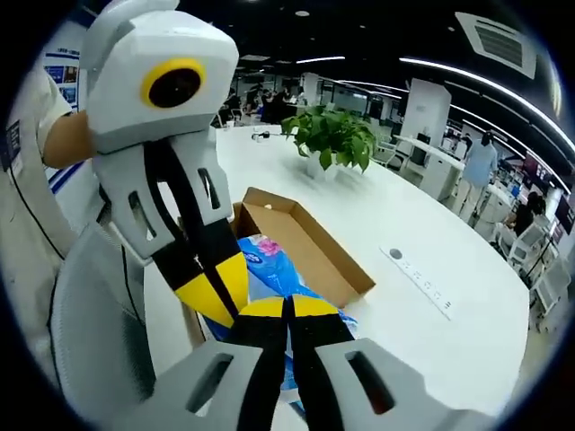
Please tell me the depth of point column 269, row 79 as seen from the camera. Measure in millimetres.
5517

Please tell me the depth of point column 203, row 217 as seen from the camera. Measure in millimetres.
100

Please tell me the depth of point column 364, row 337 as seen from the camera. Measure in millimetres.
266

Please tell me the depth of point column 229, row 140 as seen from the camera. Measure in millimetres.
1191

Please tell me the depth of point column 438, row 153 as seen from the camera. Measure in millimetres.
2331

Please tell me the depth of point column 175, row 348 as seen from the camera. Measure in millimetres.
212

